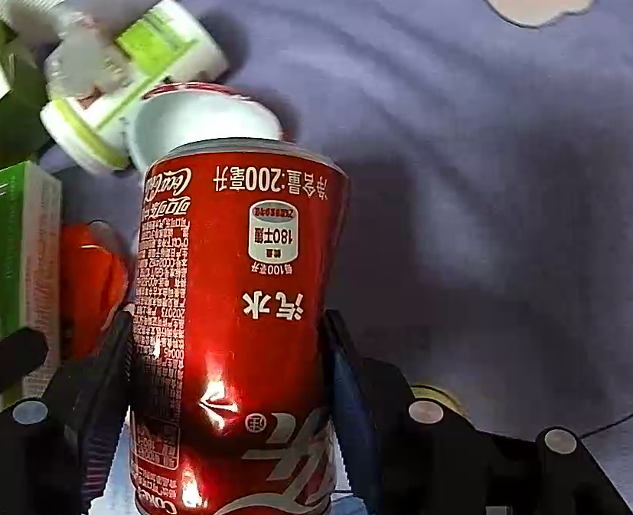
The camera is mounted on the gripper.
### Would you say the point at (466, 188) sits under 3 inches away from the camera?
No

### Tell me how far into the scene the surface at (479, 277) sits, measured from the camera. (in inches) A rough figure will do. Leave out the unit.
7

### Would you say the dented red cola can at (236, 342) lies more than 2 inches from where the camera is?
Yes

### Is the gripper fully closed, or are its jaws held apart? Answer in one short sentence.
The gripper's jaws are held apart, with an object between them.

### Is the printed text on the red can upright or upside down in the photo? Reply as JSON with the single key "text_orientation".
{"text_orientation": "upside down"}

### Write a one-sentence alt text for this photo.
A black gripper holds a red Coca-Cola can above a purplish cloth, with a green-and-white container and other items to the left.

